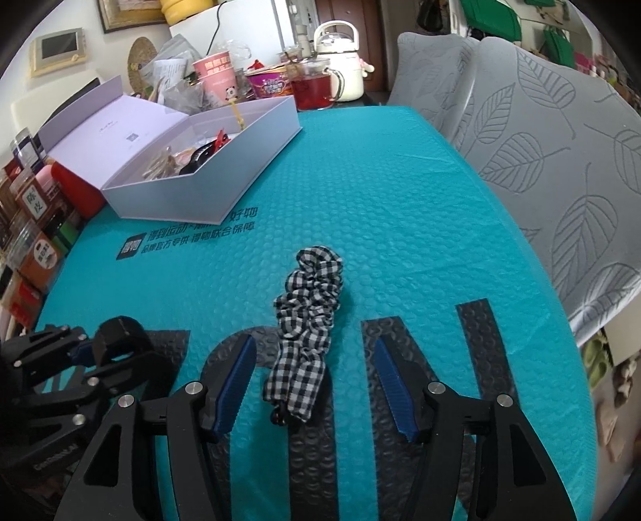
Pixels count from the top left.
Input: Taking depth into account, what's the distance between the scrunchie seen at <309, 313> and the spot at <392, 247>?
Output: 8.4 cm
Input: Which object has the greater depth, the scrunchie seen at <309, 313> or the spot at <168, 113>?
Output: the spot at <168, 113>
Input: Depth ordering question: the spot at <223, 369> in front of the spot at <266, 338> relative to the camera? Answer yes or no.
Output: yes
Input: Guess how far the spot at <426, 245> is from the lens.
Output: 16.6 cm
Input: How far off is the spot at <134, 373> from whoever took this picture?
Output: 10.6 cm
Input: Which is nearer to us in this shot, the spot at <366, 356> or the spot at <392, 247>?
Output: the spot at <366, 356>
